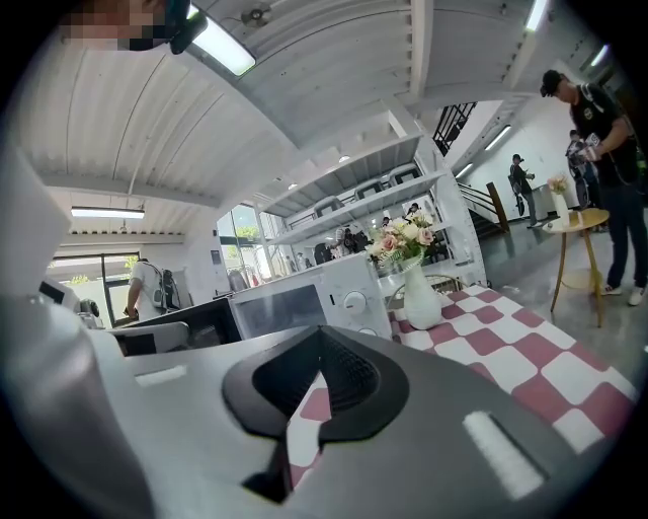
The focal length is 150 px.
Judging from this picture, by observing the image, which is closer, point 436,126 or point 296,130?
point 296,130

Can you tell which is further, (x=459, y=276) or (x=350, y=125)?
(x=350, y=125)

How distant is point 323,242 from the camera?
3263 millimetres

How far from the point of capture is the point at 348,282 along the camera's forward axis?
0.267 metres

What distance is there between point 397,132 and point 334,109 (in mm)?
890

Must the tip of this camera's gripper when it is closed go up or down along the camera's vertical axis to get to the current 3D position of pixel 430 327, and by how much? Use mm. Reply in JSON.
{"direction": "down", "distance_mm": 153}

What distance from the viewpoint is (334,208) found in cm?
151.9

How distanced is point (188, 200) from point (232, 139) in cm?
141.0

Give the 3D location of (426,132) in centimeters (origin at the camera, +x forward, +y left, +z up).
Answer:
(102.7, -94.5, 108.6)

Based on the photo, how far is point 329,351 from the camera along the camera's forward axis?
0.090m

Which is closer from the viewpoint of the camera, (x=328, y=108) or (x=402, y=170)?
(x=402, y=170)

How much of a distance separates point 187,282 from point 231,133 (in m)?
3.582

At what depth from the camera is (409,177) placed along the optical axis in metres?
1.271

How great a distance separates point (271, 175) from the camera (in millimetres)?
2238

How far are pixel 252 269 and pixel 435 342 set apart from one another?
5.141 metres

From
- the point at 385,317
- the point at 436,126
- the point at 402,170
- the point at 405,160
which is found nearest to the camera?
the point at 385,317

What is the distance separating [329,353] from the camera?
9.0cm

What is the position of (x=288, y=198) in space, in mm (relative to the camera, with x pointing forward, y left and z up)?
(1637, 394, 590)

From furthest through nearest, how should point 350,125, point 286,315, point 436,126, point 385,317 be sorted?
point 436,126
point 350,125
point 286,315
point 385,317

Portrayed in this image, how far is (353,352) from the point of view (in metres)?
0.069

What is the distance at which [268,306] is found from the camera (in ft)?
1.867

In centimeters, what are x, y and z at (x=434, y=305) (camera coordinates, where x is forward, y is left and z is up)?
(33.2, -28.8, -14.1)

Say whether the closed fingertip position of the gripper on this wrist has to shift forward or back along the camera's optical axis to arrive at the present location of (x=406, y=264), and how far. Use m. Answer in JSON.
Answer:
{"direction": "forward", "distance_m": 0.256}

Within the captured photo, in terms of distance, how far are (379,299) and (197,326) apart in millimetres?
442

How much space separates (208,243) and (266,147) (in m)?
3.338

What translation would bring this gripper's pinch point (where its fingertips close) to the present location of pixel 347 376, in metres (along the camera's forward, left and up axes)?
(-0.035, -0.021, -0.018)

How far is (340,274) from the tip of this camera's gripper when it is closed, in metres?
0.169
